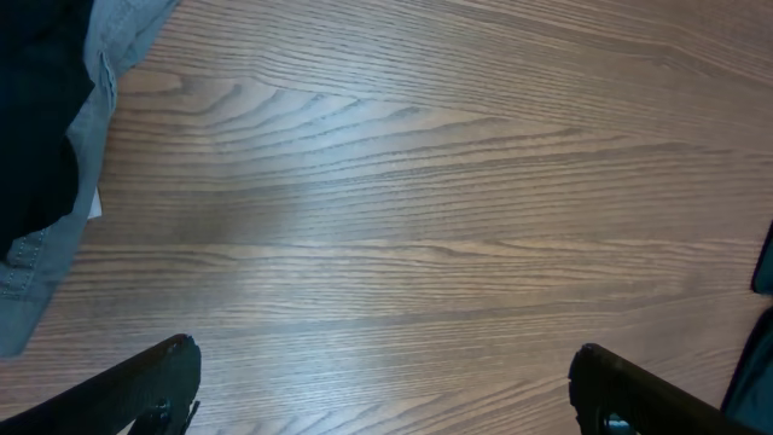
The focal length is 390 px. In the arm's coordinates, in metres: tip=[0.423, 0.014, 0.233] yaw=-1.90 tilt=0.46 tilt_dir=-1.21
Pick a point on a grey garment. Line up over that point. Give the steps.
Grey garment: at (127, 19)
Where the gripper would land: (280, 213)
Gap right in the image ~ -0.083 m
Gap up in the image ~ 0.120 m
Image right, in the arm's axes = (cos(yaw), sin(yaw)) = (cos(-1.90), sin(-1.90)) = (-0.323, -0.946)
Image up, in the arm's axes = (-sin(yaw), cos(yaw)) = (0.946, -0.323)
Move = gap right * image right + gap up * image up = -0.083 * (-0.323, -0.946) + 0.120 * (0.946, -0.323) = (0.140, 0.040) m
Goal = tip + move = (0.423, 0.014) + (0.140, 0.040) = (0.563, 0.054) m
Distance to move = sqrt(0.140**2 + 0.040**2) = 0.146 m
Already lined up (within 0.02 m)? 0.146 >= 0.02, so no
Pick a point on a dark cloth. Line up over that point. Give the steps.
Dark cloth: at (46, 85)
Where the gripper would land: (280, 213)
Gap right in the image ~ -0.109 m
Gap up in the image ~ 0.079 m
Image right, in the arm's axes = (cos(yaw), sin(yaw)) = (cos(-1.90), sin(-1.90)) = (-0.323, -0.946)
Image up, in the arm's axes = (-sin(yaw), cos(yaw)) = (0.946, -0.323)
Move = gap right * image right + gap up * image up = -0.109 * (-0.323, -0.946) + 0.079 * (0.946, -0.323) = (0.110, 0.078) m
Goal = tip + move = (0.423, 0.014) + (0.110, 0.078) = (0.533, 0.092) m
Distance to move = sqrt(0.110**2 + 0.078**2) = 0.135 m
Already lined up (within 0.02 m)? 0.135 >= 0.02, so no
